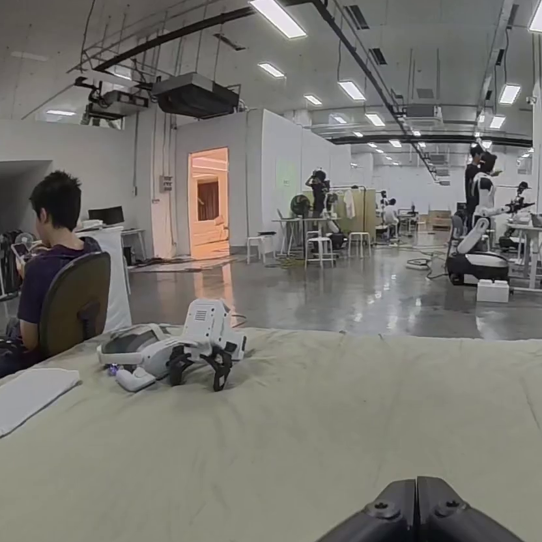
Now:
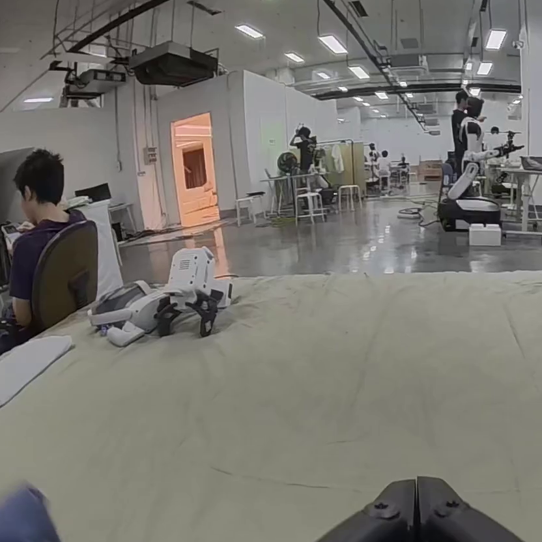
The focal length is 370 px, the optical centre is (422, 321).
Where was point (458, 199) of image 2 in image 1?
[467, 253]
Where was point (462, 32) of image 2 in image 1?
[477, 85]
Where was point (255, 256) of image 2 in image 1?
[262, 296]
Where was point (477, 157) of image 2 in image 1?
[488, 212]
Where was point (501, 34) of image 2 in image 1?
[515, 89]
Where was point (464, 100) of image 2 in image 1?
[478, 155]
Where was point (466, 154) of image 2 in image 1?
[477, 209]
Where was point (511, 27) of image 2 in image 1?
[525, 81]
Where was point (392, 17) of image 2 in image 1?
[410, 67]
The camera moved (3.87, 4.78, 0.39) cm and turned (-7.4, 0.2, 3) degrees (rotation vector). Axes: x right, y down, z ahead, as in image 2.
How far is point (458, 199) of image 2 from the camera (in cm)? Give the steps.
Match in image 1: (467, 253)
Lens distortion: too large to triangulate
Depth ≈ 408.5 cm
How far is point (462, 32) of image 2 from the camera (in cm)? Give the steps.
Match in image 1: (477, 85)
Lens distortion: too large to triangulate
Depth ≈ 594.8 cm
